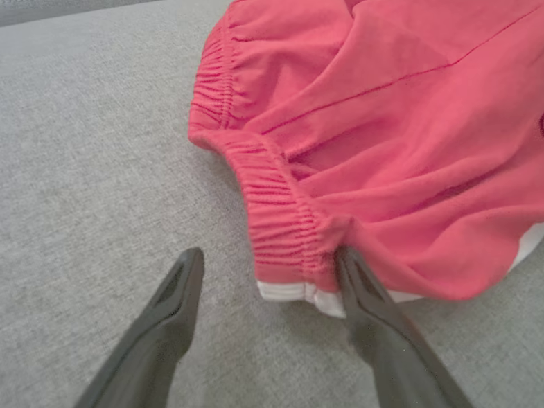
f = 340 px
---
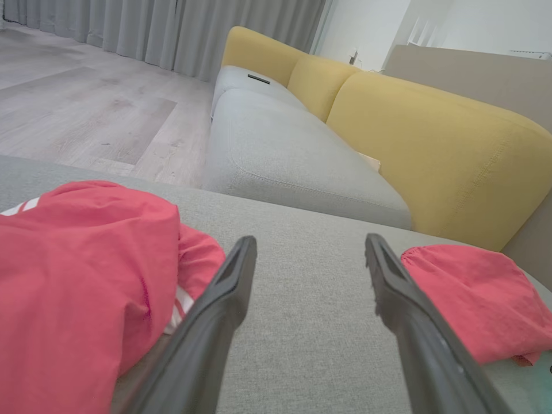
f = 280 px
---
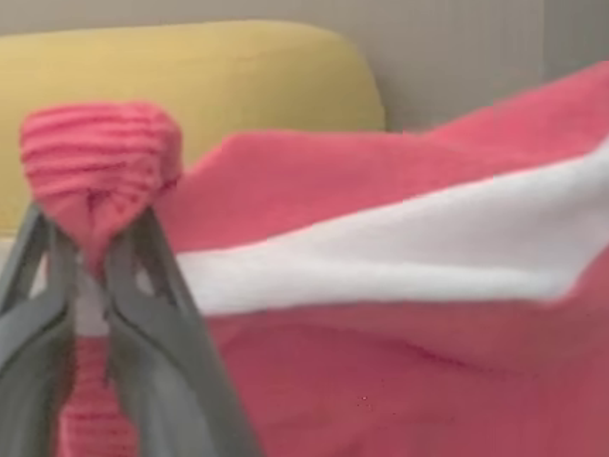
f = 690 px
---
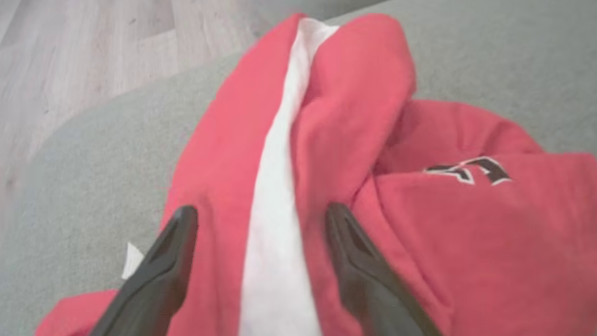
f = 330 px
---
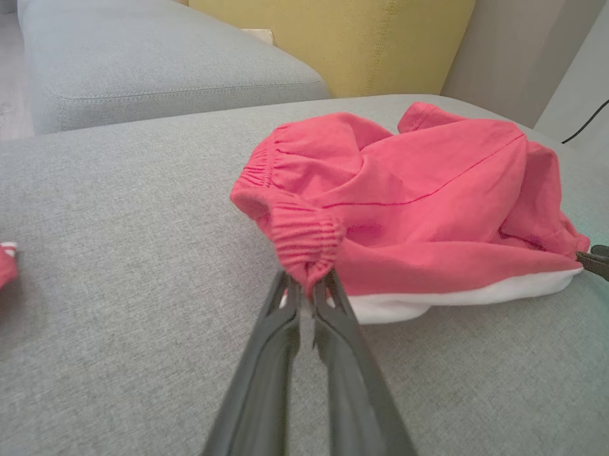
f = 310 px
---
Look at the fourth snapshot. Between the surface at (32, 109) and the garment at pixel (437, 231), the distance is 1196 millimeters.
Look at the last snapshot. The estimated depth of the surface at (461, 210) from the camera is 181 millimeters.
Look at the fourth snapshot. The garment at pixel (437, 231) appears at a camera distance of 100 millimeters.
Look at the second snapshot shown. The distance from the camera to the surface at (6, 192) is 298 millimeters.
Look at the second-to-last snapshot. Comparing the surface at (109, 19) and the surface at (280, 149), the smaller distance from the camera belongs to the surface at (280, 149).
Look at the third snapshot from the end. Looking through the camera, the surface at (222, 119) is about 773 millimeters away.
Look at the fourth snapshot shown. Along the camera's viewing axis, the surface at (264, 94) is 126 millimeters out.
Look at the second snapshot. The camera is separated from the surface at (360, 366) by 221 millimeters.
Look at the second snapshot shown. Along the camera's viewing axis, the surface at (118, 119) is 1559 millimeters out.
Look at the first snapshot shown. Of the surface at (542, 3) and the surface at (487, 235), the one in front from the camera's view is the surface at (487, 235).
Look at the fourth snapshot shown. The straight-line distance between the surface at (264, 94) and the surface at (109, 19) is 1348 millimeters.
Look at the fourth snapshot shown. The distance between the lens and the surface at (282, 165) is 98 millimeters.
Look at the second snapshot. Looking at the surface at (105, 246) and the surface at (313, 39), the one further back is the surface at (313, 39).
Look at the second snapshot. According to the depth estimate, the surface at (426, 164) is 832 millimeters from the camera.
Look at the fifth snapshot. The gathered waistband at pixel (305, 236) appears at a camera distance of 101 millimeters.
